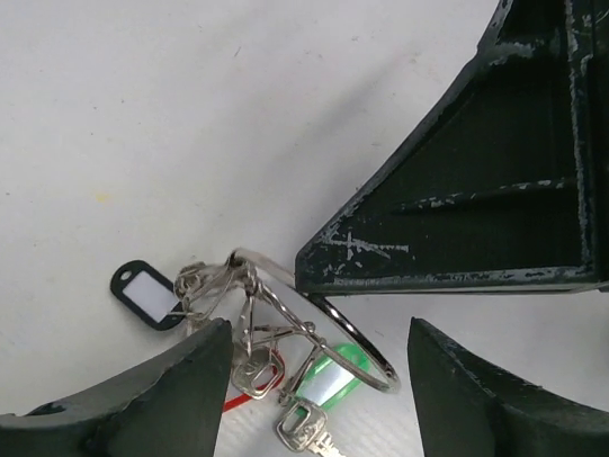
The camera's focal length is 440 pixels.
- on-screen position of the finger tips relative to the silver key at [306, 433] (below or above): above
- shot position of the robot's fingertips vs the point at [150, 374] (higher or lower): higher
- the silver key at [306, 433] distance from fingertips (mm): 95
